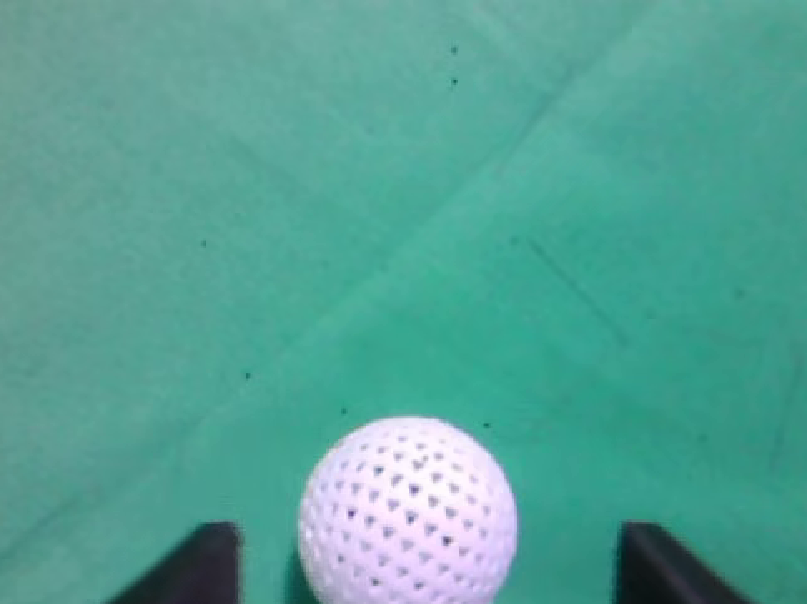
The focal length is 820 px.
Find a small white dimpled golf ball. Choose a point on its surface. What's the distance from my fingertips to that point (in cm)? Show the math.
Where the fingertips would meet: pixel (434, 586), depth ≈ 12.0 cm
Small white dimpled golf ball: pixel (410, 523), depth ≈ 13.4 cm
Forward = object depth − fingertip depth = 13.4 − 12.0 = 1.4 cm
Right of the fingertips ≈ -0.4 cm
Down from the fingertips ≈ -0.7 cm
Total distance = √(forward² + right² + down²) = √(1.4² + (-0.4)² + (-0.7)²) = 1.6 cm
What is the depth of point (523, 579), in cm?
17.6
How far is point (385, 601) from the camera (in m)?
0.135
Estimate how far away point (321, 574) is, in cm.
13.9
